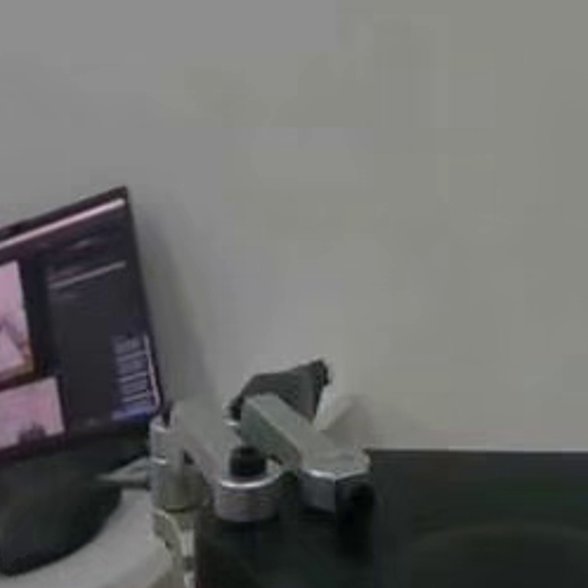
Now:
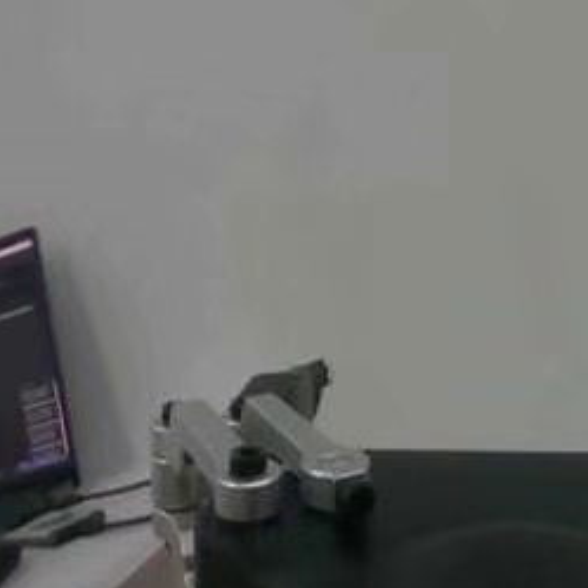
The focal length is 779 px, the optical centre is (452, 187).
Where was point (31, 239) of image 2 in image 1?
[123, 198]
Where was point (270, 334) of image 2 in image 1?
[351, 294]
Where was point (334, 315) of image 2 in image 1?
[414, 276]
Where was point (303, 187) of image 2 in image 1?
[385, 149]
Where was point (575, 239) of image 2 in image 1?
out of view
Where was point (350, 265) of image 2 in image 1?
[431, 227]
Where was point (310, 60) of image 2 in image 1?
[393, 22]
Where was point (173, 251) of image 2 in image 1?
[257, 211]
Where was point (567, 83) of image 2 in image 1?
out of view
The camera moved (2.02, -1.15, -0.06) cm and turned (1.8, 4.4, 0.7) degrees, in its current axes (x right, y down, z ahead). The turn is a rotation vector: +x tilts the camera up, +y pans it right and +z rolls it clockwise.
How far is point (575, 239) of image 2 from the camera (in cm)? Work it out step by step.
In image 1: out of view, so can't triangulate
Estimated depth ≈ 67.7 cm
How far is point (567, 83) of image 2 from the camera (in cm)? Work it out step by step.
In image 1: out of view, so can't triangulate
Estimated depth ≈ 67.4 cm
